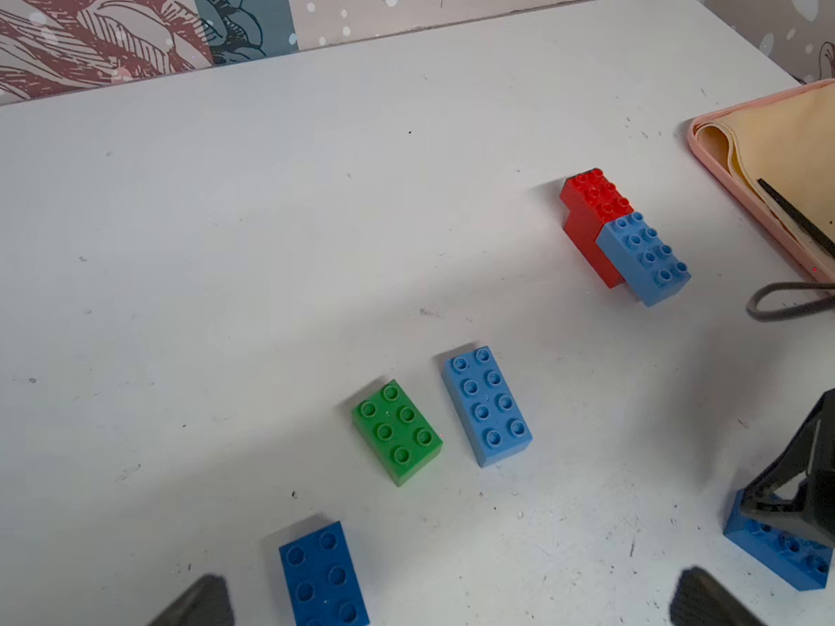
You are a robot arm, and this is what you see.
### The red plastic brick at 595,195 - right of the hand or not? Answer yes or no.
yes

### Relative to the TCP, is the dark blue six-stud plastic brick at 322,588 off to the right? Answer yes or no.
no

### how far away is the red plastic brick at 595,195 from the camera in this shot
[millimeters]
355 mm

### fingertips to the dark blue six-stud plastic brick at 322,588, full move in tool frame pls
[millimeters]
left: 60 mm, down: 122 mm, forward: 87 mm

